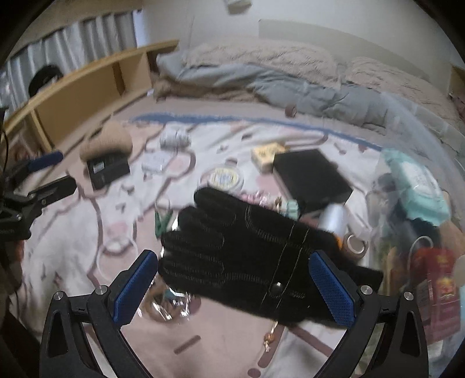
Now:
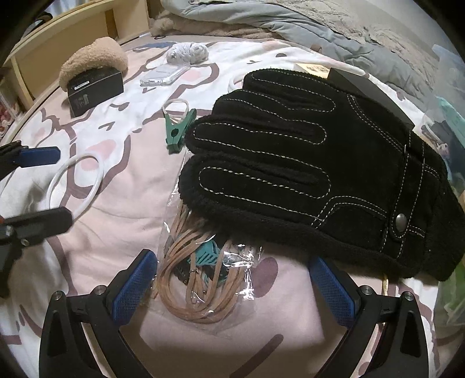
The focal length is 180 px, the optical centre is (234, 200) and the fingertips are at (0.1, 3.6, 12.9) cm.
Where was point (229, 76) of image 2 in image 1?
[201, 169]
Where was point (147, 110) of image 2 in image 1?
[146, 199]
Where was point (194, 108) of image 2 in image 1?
[172, 208]
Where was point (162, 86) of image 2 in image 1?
[156, 175]
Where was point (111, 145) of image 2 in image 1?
[125, 226]
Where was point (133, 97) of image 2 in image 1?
[137, 184]
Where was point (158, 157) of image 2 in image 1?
[152, 240]
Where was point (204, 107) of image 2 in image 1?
[180, 204]
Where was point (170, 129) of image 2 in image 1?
[157, 224]
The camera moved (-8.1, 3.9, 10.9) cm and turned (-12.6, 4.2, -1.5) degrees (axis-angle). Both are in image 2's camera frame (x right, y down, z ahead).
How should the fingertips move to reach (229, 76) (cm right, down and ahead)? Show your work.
Match in image 1: (201, 169)
Lens distortion: too large to triangulate
Depth by eye ≈ 21.5 cm
Right of the camera ≈ -0.7 cm
Down from the camera ≈ -17.8 cm
Offset = (right, down, depth) - fingertips = (-0.7, -17.8, 21.5) - (0.1, 3.6, 12.9) = (-0.8, -21.4, 8.6) cm
Between the fingers? no
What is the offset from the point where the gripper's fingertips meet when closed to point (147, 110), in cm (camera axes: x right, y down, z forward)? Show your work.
Match in image 1: (146, 199)
Lens distortion: too large to triangulate
Depth by eye ≈ 18.1 cm
Right of the camera ≈ -10.6 cm
Down from the camera ≈ -10.9 cm
Offset = (right, down, depth) - fingertips = (-10.6, -10.9, 18.1) - (0.1, 3.6, 12.9) = (-10.7, -14.5, 5.2) cm
Between the fingers? no
